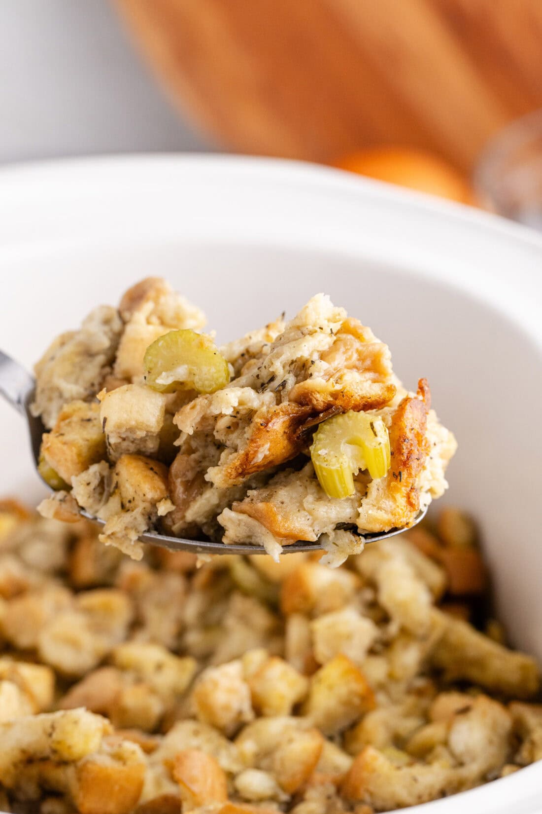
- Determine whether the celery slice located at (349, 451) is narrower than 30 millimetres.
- Yes.
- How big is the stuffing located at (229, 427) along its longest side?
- About 89 millimetres.
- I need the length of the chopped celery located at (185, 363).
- About 18 millimetres.
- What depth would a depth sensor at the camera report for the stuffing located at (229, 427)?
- About 283 millimetres.
